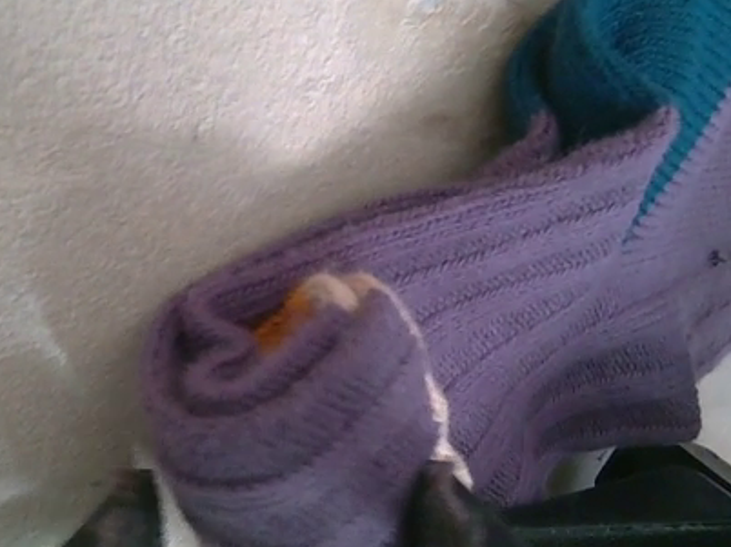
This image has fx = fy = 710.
Who is nearer to the camera, the point at (268, 22) or the point at (573, 315)?
Answer:
The point at (268, 22).
How far does the purple sock at pixel (299, 426) lie from the point of view of this shot? A rough figure will do.
Answer:
7 cm.
Judging from the image, how far is the point at (573, 315) from the purple sock at pixel (299, 426)? A rough figure will do.
Answer:
7 cm.
Could you estimate how far the point at (257, 195) is from the camera? A rough figure will do.
Answer:
9 cm.
depth of the point at (220, 133)
A rough figure will do.
Answer:
9 cm.
